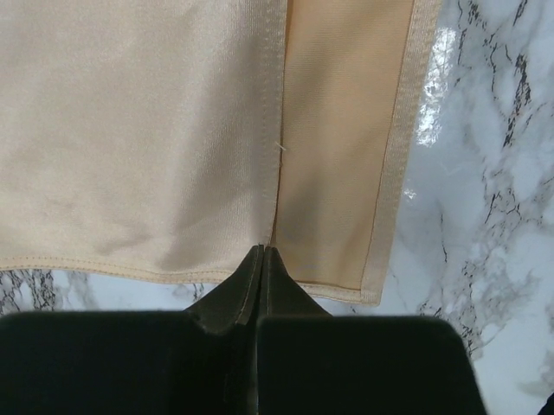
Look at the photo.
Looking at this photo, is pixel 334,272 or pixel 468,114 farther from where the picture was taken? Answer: Pixel 334,272.
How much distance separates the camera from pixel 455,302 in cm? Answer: 16.2 centimeters.
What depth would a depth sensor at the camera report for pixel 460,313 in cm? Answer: 16.5 centimeters.
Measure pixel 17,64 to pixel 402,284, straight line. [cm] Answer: 19.1 centimeters.
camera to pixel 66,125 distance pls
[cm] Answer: 14.5 centimeters.
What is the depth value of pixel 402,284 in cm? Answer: 16.2 centimeters.
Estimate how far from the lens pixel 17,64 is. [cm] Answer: 13.5 centimeters.
